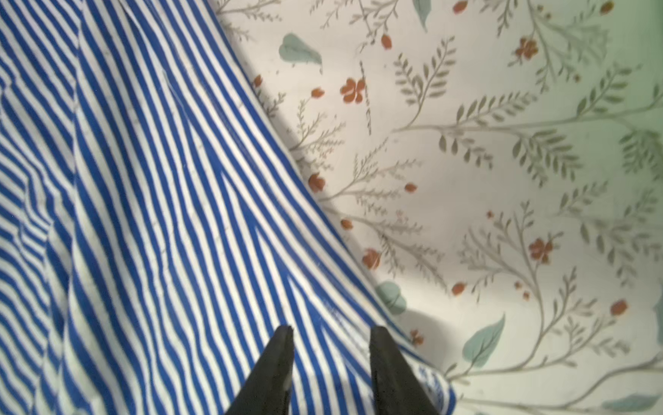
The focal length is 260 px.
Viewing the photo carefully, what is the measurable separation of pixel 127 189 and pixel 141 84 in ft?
0.232

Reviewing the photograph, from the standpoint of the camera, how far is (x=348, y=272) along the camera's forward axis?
156 mm

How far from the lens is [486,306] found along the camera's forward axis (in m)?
0.149

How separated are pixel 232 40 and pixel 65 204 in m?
0.160

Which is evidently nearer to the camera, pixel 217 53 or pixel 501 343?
pixel 501 343

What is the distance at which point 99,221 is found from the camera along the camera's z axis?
159mm

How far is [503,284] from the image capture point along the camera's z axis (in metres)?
0.149

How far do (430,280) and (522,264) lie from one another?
53 mm

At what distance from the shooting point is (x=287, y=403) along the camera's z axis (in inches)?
3.48

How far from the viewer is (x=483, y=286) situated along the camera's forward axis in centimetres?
15.0

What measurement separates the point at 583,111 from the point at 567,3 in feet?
0.211

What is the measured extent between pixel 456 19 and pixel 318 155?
0.120m

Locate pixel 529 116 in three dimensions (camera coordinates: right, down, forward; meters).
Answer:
(0.119, -0.051, 0.150)

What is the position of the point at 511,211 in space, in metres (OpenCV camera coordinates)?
(0.106, 0.002, 0.150)

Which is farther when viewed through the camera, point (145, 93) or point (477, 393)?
point (145, 93)

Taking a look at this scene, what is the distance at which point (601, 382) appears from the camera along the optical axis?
5.58 inches

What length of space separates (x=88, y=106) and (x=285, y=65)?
5.10 inches

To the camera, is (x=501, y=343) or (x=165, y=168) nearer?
(x=501, y=343)

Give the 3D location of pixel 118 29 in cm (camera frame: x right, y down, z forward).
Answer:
(-14.9, -11.7, 17.3)

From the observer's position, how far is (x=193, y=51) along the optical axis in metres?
0.172

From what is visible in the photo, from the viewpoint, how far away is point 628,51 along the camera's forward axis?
14.6 centimetres
